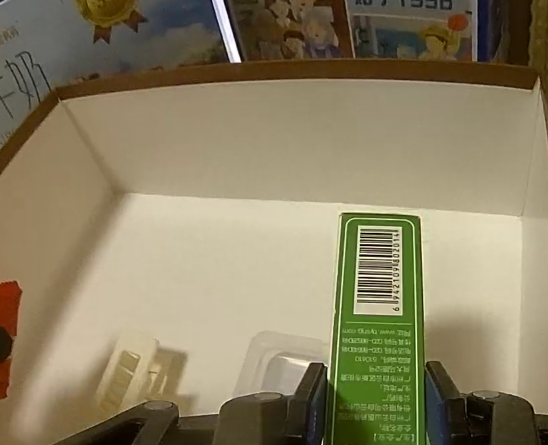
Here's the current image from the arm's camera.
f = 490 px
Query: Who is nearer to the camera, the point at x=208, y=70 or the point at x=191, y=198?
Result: The point at x=208, y=70 is closer.
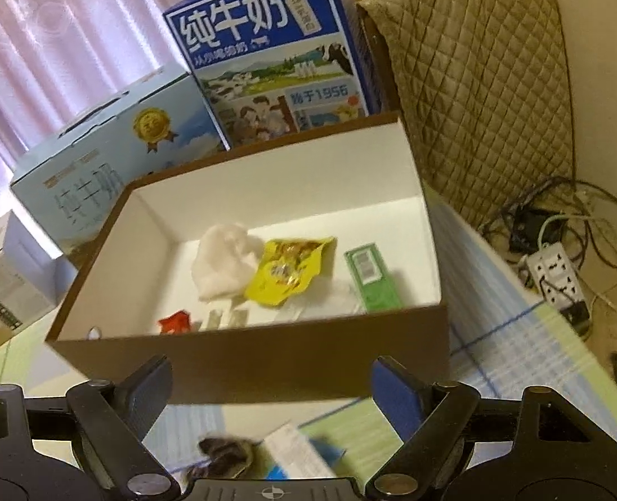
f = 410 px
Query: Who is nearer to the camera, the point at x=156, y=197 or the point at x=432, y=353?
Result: The point at x=432, y=353 is closer.
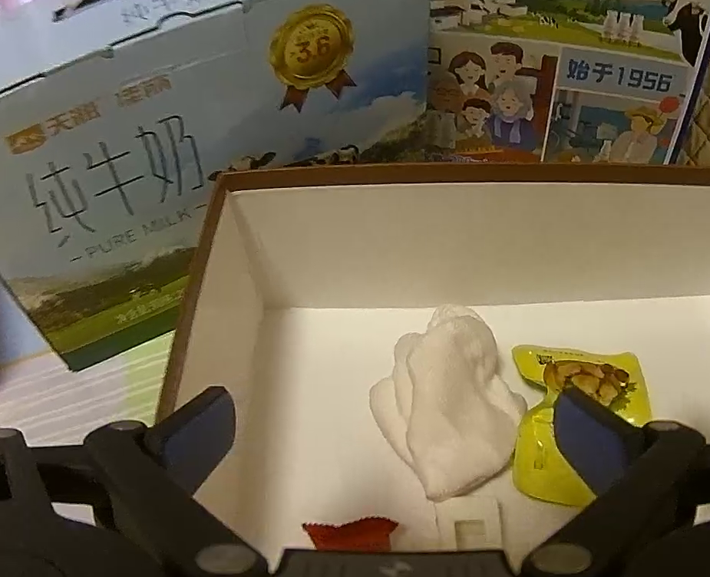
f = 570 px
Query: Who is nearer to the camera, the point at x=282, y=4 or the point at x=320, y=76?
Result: The point at x=282, y=4 is closer.
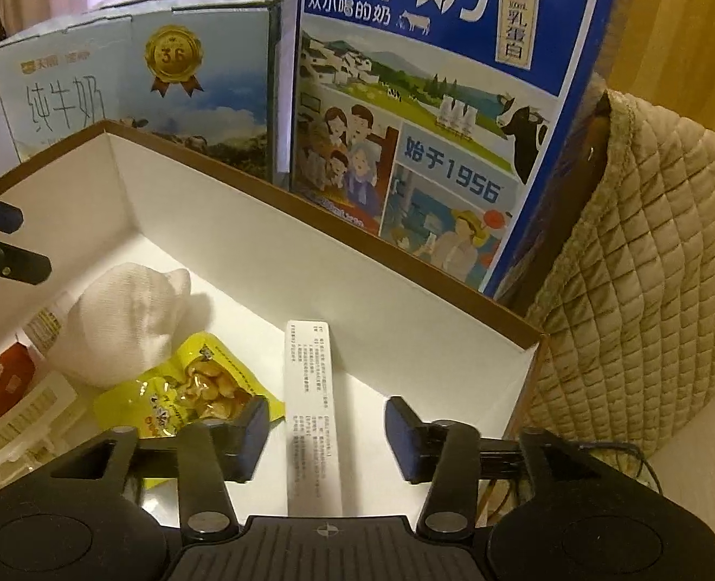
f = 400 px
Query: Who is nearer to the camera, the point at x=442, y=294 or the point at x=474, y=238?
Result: The point at x=442, y=294 is closer.
